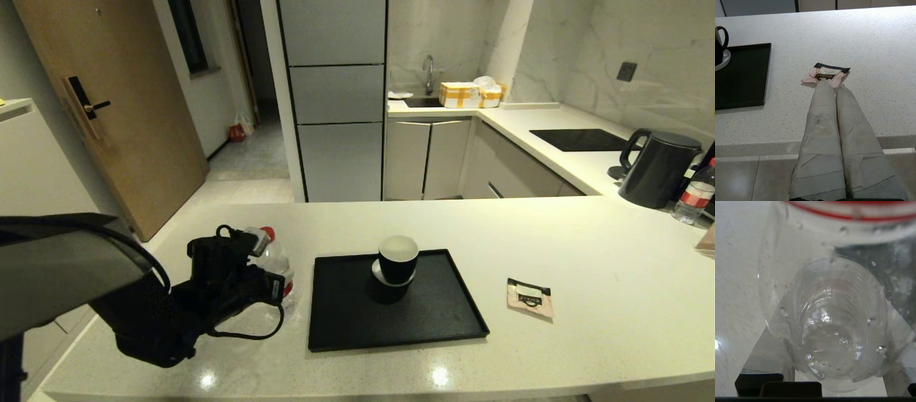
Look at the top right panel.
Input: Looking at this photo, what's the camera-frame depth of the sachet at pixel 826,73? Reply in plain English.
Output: Its depth is about 49.7 cm.
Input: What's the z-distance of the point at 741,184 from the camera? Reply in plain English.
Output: Close to 120.1 cm.
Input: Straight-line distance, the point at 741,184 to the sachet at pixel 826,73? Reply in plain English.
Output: The distance is about 99.1 cm.
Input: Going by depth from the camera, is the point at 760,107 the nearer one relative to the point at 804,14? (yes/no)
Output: yes
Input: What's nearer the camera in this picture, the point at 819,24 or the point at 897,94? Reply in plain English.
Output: The point at 897,94, it seems.
